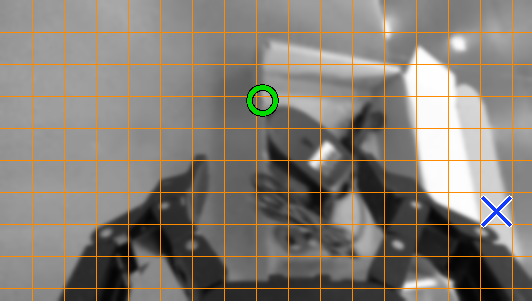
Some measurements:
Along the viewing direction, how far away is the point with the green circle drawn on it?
26.9 cm.

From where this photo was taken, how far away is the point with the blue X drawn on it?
39.1 cm.

